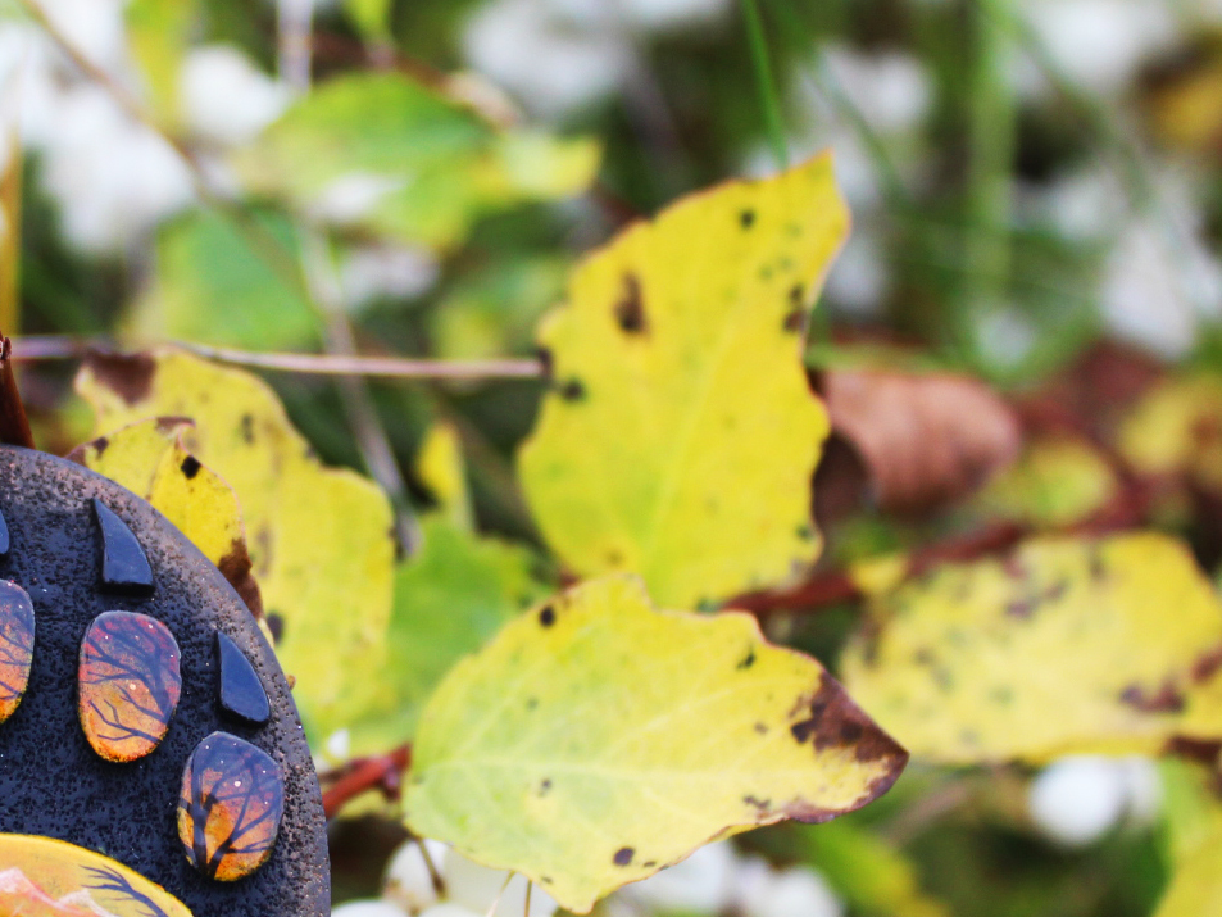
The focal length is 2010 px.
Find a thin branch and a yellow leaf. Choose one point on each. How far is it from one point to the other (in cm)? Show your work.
Thin branch: at (278, 361), depth ≈ 18.5 cm
Yellow leaf: at (631, 743), depth ≈ 15.5 cm
Gap across the image ≈ 4.3 cm
Depth gap = 18.5 - 15.5 = 3.0 cm
Straight-line distance = √(gap across the image² + depth gap²) = √(4.3² + 3.0²) = 5.2 cm
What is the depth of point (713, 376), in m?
0.179
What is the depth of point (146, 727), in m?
0.146
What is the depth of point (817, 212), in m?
0.174
